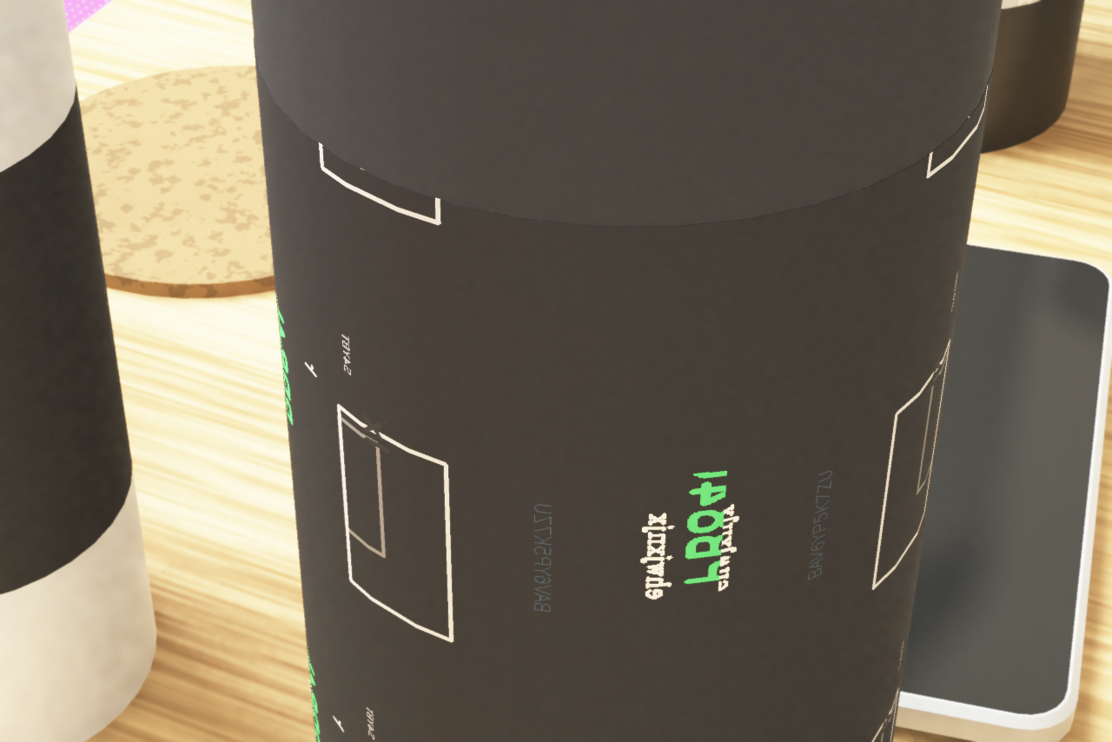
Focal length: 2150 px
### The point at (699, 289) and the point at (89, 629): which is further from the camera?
the point at (89, 629)

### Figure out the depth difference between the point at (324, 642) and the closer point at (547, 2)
about 8.4 cm

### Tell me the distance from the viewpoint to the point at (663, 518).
about 24.8 cm

